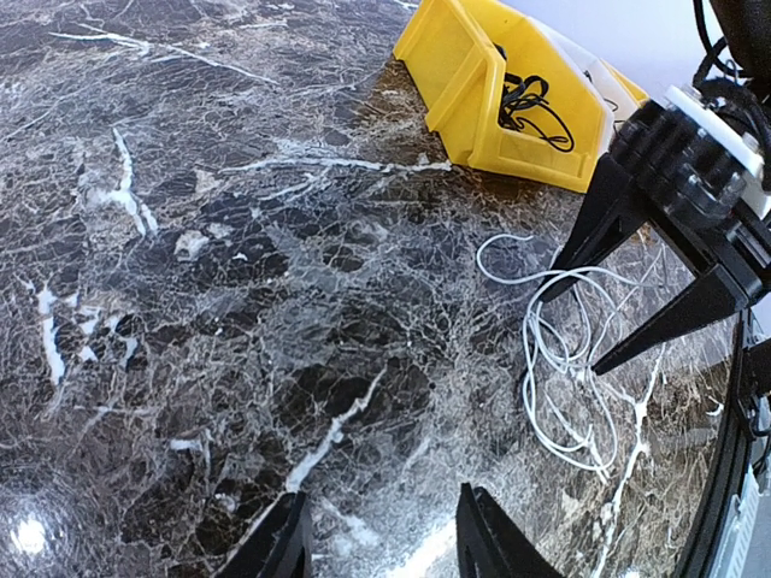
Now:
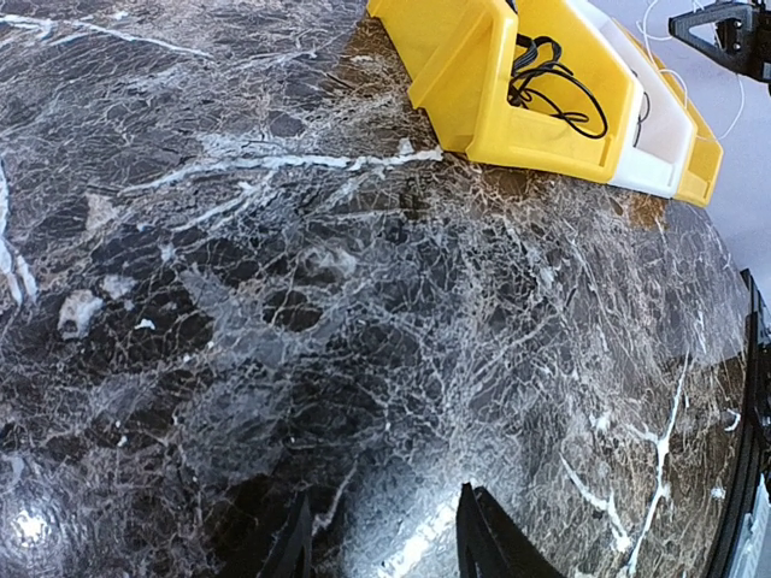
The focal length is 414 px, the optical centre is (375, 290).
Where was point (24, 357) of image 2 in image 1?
[146, 270]
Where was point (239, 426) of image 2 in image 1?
[304, 329]
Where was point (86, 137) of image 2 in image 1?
[190, 131]
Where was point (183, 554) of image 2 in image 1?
[255, 417]
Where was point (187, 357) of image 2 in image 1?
[269, 280]
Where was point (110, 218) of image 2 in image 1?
[213, 187]
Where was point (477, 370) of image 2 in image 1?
[476, 316]
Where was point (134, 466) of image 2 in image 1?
[226, 349]
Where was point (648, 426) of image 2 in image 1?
[625, 389]
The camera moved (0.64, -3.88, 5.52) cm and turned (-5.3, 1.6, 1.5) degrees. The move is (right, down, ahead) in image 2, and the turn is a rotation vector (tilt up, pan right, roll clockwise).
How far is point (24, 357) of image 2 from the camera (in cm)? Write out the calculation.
Match in image 1: (146, 270)
Lens distortion: too large to triangulate
Depth ≈ 9.0 cm
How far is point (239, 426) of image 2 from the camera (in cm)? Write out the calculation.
Match in image 1: (304, 329)
Lens distortion: too large to triangulate
Depth ≈ 11.2 cm
